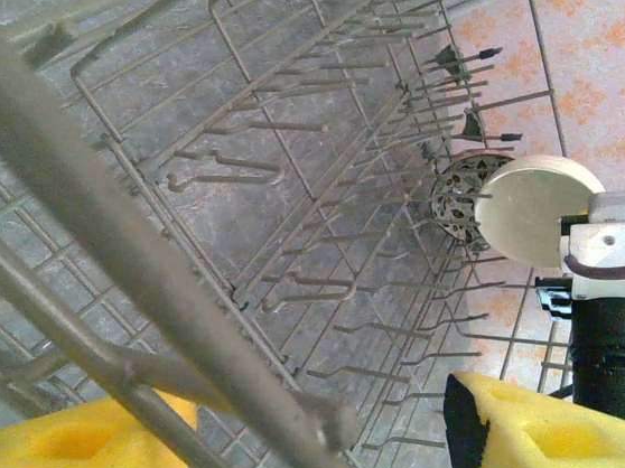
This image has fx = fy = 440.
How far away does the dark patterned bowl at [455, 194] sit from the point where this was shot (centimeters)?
Its depth is about 48.1 cm.
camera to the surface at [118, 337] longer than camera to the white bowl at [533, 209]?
No
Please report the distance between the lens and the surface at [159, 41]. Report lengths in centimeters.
Looks like 30.1 cm.
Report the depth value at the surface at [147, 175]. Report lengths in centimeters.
Its depth is about 29.0 cm.
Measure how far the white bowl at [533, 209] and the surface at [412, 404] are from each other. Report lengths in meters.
Roughly 0.264 m in a straight line.
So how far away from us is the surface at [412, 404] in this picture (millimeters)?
Estimated at 519 mm.
